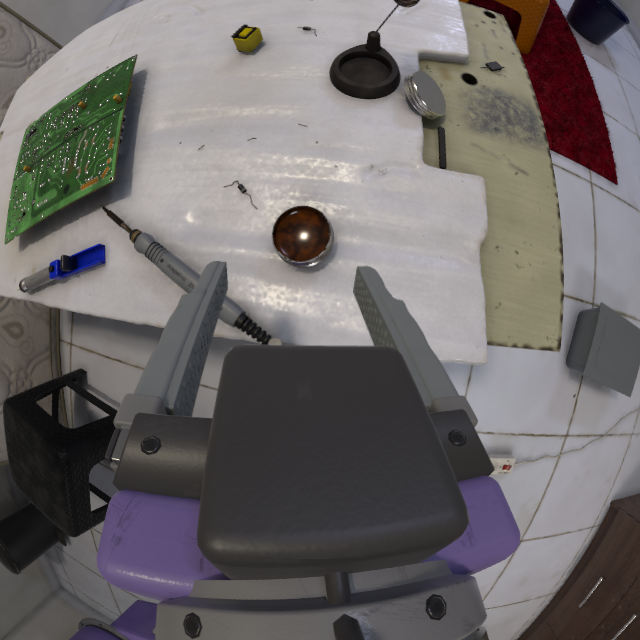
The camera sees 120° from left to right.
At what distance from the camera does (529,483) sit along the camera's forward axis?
0.669 m

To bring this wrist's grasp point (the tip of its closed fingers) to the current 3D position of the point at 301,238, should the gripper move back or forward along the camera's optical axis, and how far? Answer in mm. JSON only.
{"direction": "forward", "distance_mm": 75}

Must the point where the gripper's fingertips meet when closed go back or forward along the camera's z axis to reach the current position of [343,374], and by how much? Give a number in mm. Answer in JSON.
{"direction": "back", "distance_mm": 120}

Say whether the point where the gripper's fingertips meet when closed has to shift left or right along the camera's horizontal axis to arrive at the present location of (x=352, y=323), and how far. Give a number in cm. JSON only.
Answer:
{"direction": "right", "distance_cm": 4.2}

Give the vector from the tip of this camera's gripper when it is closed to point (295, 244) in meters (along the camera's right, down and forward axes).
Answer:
(-0.004, -0.037, 0.075)

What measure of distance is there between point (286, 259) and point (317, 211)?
46mm

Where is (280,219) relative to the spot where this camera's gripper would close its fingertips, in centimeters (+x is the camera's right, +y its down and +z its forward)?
(-1.6, -5.7, 6.9)

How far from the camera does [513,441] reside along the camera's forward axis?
26.51 inches

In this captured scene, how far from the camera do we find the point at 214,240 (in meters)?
0.257

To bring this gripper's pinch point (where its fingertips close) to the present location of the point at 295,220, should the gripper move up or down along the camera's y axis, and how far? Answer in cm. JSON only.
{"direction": "up", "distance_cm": 5.7}

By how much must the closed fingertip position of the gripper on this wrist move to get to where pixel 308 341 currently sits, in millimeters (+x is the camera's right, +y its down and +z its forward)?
(6, 42, 86)

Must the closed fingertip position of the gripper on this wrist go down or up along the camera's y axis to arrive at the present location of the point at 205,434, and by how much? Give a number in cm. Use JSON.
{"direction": "down", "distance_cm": 4.8}

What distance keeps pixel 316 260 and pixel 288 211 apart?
1.83 inches

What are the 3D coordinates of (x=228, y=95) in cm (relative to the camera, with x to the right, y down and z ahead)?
(-9.8, -24.0, 25.4)

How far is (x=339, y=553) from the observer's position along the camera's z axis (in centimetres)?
2.4

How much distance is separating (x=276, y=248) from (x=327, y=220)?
45mm

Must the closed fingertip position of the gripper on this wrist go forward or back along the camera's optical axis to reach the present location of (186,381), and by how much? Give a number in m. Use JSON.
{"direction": "back", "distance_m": 0.081}

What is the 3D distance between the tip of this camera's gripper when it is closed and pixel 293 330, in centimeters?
9.3

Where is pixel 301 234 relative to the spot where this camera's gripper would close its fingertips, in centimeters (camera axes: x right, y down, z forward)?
(0.1, -4.6, 7.5)

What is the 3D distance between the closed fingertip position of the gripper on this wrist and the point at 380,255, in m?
0.108
